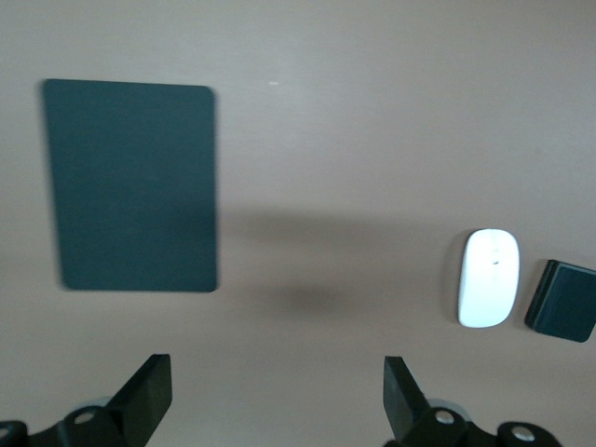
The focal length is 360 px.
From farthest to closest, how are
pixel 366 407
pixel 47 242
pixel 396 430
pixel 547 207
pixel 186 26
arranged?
pixel 366 407 > pixel 547 207 > pixel 47 242 > pixel 186 26 > pixel 396 430

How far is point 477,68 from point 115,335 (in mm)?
468

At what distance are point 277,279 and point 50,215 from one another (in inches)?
9.34

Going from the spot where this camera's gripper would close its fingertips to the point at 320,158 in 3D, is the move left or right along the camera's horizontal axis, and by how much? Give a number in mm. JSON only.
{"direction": "right", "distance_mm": 30}

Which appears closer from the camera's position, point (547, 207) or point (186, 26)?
point (186, 26)

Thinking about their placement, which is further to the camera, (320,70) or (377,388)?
(377,388)

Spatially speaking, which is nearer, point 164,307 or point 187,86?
point 187,86

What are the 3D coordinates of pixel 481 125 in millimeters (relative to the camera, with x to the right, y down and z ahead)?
(186, -105, 368)

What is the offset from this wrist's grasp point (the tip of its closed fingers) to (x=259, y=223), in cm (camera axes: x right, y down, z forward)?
(-3.3, -6.7, 20.9)

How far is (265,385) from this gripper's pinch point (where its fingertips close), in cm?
27.7

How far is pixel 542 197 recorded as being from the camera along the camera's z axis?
15.35 inches

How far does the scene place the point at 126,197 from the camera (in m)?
0.36

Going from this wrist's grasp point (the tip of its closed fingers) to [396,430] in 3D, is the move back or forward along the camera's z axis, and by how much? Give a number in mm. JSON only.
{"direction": "back", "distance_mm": 36}

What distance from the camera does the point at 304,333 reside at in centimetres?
40.3

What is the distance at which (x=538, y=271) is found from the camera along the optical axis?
0.41m

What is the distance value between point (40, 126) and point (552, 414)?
2.171 feet

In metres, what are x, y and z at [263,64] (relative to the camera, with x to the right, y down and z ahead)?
(-0.036, -0.155, 0.342)

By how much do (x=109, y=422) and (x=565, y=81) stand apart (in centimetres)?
46.5

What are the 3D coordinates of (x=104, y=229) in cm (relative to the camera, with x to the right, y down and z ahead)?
(-19.9, 0.2, 36.3)

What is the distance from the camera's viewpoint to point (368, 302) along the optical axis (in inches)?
15.76

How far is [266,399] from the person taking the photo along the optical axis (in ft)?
1.37

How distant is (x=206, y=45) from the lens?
33.5 centimetres

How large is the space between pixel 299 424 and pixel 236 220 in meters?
0.26

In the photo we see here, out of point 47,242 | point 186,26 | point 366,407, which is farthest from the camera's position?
point 366,407

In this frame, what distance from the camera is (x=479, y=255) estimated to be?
0.38 metres

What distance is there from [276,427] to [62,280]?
289 mm

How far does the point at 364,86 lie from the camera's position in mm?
353
